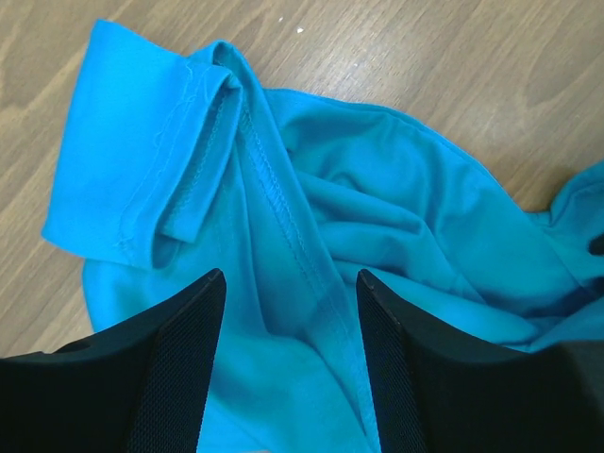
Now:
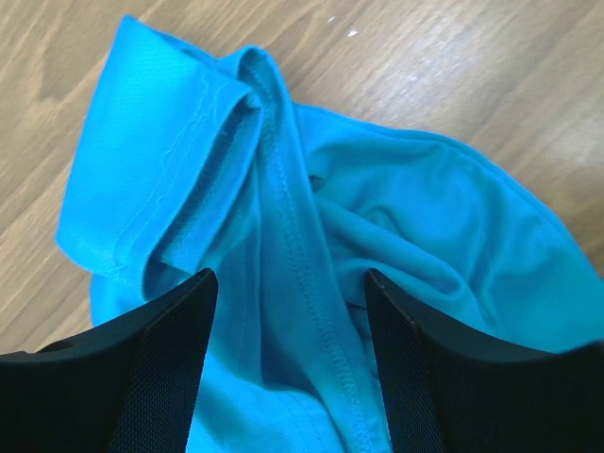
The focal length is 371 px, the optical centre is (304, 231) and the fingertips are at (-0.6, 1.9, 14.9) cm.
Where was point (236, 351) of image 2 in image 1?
[236, 311]
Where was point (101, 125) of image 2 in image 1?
[86, 118]
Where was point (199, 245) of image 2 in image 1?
[196, 215]
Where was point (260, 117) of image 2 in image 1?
[240, 96]
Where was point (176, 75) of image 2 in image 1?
[156, 66]
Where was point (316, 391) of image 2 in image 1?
[311, 341]
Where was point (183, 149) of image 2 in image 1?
[175, 128]
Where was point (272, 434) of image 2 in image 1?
[276, 390]
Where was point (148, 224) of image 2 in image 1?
[150, 197]
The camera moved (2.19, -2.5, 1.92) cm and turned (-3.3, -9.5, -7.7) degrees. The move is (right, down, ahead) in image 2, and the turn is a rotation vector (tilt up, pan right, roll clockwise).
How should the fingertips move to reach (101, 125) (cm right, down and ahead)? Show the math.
Match in image 1: (86, 118)
Lens distortion: small
Corrected for the turn = (86, 118) rotated by (3.3, 9.5, 7.7) degrees = (175, 81)
Disparity in x = 175 − 101 = 74 px
Pixels from centre = 175 − 304 = -129 px
Depth = (focal length × move right − pixels from centre × move ahead) ÷ disparity = (371 × 2.19 − (-129) × 1.92) ÷ 74 = (812.49 − (-247.68)) ÷ 74 = 1060.17 ÷ 74 = 14.3 cm
Right of the camera = (x − centre x) × depth ÷ focal length = (101 − 304) × 14.3 ÷ 371 = -7.8 cm
Down from the camera = (y − centre y) × depth ÷ focal length = (125 − 231) × 14.3 ÷ 371 = -4.1 cm
From the fingertips = (right, down, depth) − fingertips = (-7.8, -4.1, 14.3) − (-0.6, 1.9, 14.9) = (-7.2, -6.0, -0.6) cm
Is that point where the fingertips would close? no
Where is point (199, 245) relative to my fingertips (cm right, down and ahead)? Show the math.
Match in image 1: (196, 215)
Lens distortion: small
Corrected for the turn = (196, 215) rotated by (3.3, 9.5, 7.7) degrees = (264, 185)
Disparity in x = 264 − 199 = 65 px
Pixels from centre = 264 − 304 = -40 px
Depth = (focal length × move right − pixels from centre × move ahead) ÷ disparity = (371 × 2.19 − (-40) × 1.92) ÷ 65 = (812.49 − (-76.8)) ÷ 65 = 889.29 ÷ 65 = 13.7 cm
Right of the camera = (x − centre x) × depth ÷ focal length = (199 − 304) × 13.7 ÷ 371 = -3.9 cm
Down from the camera = (y − centre y) × depth ÷ focal length = (245 − 231) × 13.7 ÷ 371 = 0.5 cm
From the fingertips = (right, down, depth) − fingertips = (-3.9, 0.5, 13.7) − (-0.6, 1.9, 14.9) = (-3.3, -1.4, -1.2) cm
Is that point where the fingertips would close? maybe
